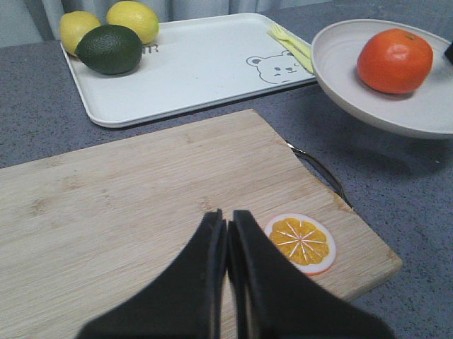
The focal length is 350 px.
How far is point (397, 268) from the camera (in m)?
0.276
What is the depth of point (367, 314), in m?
0.062
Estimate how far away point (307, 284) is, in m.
0.073
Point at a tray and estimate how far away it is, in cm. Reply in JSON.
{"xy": [208, 61], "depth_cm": 54.7}
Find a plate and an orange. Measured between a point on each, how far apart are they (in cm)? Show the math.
Plate: at (420, 113), depth ≈ 36.5 cm
Orange: at (395, 59), depth ≈ 35.4 cm
Gap in the image plane ≈ 6.2 cm
Depth gap = 36.5 - 35.4 = 1.1 cm
Straight-line distance = sqrt(gap in the image plane^2 + depth gap^2) = sqrt(6.2^2 + 1.1^2) = 6.3 cm
